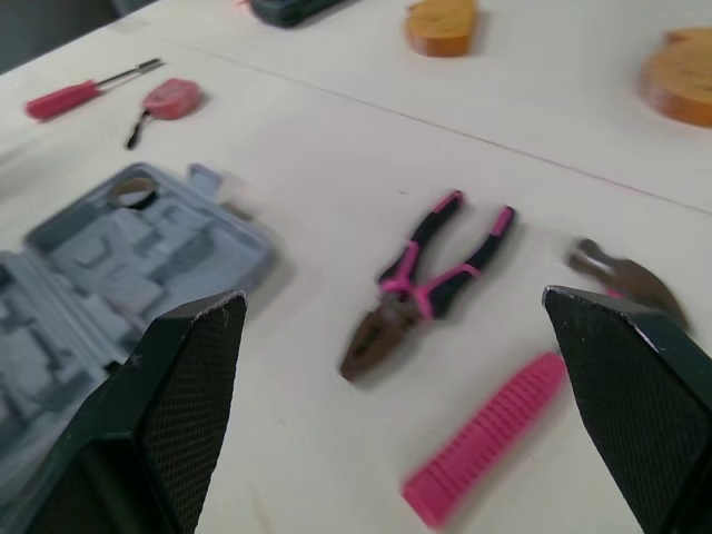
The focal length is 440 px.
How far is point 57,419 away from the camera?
9.86 inches

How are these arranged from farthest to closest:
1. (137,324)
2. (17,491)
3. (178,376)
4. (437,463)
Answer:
(137,324) > (17,491) > (437,463) > (178,376)

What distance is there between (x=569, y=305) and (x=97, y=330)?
28.2 cm

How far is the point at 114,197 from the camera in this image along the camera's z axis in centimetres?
37.7

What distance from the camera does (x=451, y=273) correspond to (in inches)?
10.19

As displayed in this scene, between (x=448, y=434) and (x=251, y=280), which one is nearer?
(x=448, y=434)

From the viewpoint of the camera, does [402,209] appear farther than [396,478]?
Yes

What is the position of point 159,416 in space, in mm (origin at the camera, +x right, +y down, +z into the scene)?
(-28, 21, 60)

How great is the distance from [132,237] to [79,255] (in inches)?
2.04

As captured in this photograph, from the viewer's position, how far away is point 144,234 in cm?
33.1

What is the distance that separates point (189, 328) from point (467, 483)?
162mm

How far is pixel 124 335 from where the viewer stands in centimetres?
27.1

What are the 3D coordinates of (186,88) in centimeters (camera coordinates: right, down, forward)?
(-19.3, -20.1, 48.4)

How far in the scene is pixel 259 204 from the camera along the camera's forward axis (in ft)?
1.171

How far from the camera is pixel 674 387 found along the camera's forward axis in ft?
0.202

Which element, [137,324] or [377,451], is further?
[137,324]

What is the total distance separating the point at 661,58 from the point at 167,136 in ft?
1.547

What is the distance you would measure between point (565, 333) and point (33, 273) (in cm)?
37.3

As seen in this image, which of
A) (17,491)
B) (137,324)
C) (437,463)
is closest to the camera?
(437,463)

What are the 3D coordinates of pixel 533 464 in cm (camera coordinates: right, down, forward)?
(8.1, 9.1, 19.7)

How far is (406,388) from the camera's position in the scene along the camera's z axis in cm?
23.1

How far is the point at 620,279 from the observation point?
23.8 cm

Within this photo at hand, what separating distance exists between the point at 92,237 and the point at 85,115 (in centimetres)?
26.5
